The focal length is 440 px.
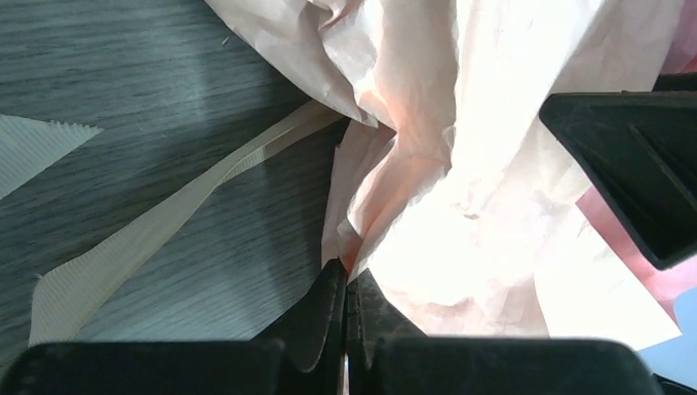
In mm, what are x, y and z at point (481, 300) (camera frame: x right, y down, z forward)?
(70, 54, 229)

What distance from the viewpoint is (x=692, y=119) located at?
149 mm

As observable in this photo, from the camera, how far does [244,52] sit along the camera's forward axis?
126 mm

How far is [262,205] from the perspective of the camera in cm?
14.9

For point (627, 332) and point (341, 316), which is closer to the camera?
point (341, 316)

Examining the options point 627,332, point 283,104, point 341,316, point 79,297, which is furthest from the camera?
point 627,332

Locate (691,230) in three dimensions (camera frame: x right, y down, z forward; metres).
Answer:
(0.123, 0.012, 0.157)

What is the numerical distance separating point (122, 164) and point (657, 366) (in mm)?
878

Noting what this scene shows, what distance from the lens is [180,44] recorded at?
0.376 ft

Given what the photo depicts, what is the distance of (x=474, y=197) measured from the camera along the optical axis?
19.4 cm

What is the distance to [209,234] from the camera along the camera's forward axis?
0.140 m

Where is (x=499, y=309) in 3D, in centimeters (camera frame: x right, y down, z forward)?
(8.3, 6.1, 23.9)

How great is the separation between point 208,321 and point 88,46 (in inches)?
3.64

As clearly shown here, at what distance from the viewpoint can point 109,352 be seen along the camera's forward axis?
33 millimetres

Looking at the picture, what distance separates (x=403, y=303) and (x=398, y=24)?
11.9 cm

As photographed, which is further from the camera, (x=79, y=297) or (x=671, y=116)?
(x=671, y=116)

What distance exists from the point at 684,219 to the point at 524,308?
10.7cm

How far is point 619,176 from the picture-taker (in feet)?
0.566

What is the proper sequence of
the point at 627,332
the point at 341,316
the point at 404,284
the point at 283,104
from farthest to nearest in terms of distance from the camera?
1. the point at 627,332
2. the point at 404,284
3. the point at 283,104
4. the point at 341,316

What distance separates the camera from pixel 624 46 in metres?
0.193

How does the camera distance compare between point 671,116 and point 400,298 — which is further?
point 400,298

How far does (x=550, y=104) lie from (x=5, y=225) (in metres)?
0.190

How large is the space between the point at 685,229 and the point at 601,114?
5.2cm
